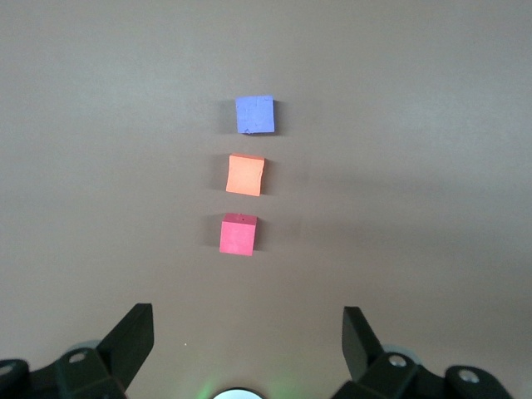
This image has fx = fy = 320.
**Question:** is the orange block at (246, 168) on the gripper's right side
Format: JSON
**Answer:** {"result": false}

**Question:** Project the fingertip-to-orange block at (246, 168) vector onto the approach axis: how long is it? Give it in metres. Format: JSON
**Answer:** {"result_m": 0.399}

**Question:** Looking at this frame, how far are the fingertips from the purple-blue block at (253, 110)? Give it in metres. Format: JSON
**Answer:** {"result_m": 0.426}

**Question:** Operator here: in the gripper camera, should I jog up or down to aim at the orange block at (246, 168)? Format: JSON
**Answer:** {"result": "up"}

